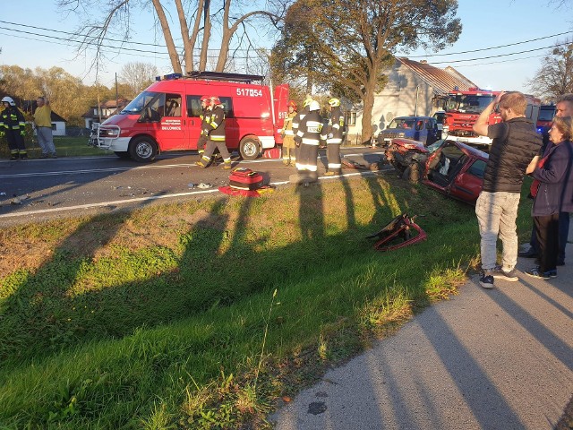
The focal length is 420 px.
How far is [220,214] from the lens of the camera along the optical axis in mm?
7207

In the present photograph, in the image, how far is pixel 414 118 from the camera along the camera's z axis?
2222 cm

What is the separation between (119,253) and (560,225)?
5.68 meters

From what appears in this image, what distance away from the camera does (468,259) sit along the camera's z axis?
5.48 meters

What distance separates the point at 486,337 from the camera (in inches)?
134

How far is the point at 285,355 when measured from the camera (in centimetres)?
310

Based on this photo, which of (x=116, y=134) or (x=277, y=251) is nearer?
(x=277, y=251)

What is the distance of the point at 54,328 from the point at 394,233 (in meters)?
5.47

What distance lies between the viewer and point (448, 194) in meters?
10.1

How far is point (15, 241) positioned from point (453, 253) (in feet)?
18.7

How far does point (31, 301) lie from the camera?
14.9ft

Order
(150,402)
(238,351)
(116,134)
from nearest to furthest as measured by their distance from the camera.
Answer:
1. (150,402)
2. (238,351)
3. (116,134)

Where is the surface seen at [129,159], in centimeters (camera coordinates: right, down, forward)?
(-477, -167, 1290)

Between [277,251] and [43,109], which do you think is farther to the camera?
[43,109]

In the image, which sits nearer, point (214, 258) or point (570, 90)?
point (214, 258)

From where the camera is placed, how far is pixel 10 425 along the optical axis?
2285mm

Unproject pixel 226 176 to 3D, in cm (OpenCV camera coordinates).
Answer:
(-143, -92, 1023)

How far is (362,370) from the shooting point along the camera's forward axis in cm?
290

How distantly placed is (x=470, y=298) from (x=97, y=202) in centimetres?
571

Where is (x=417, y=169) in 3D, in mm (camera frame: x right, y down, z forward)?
(3345, -1153, 10836)

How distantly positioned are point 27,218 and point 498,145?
590 centimetres

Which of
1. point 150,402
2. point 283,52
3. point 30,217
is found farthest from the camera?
point 283,52

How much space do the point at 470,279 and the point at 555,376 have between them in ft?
6.41
